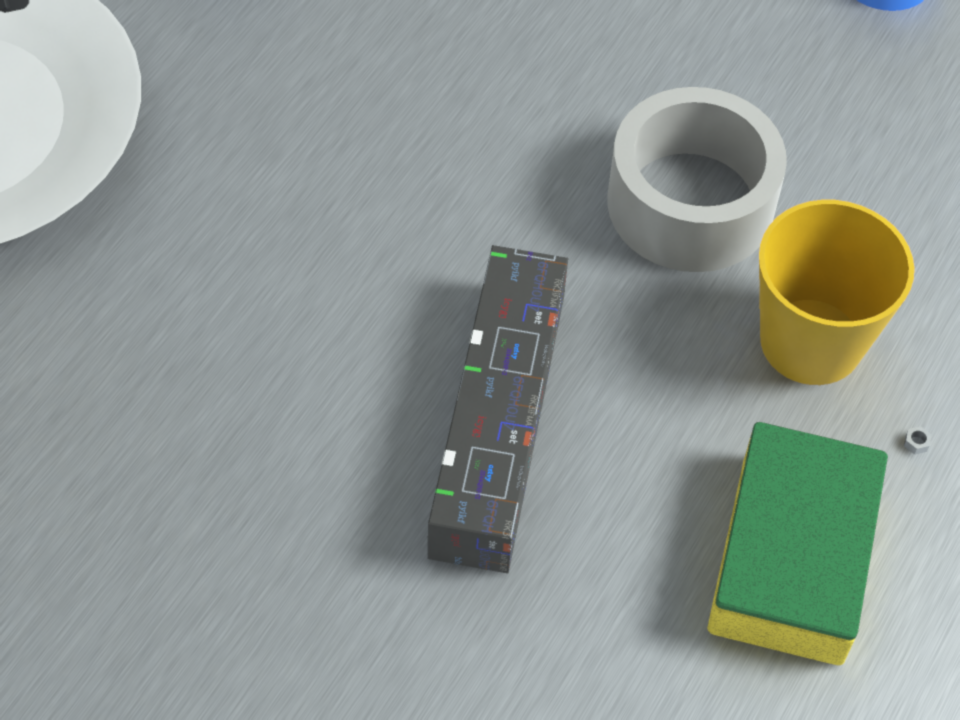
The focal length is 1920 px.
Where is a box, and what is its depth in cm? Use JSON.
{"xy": [497, 411], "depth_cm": 101.3}
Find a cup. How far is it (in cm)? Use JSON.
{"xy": [828, 282], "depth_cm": 108.9}
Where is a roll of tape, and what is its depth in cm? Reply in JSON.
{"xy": [702, 134], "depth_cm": 114.5}
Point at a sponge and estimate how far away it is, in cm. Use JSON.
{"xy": [799, 544], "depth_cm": 97.9}
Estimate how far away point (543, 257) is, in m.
1.067
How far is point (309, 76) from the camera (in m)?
1.187
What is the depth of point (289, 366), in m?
1.074
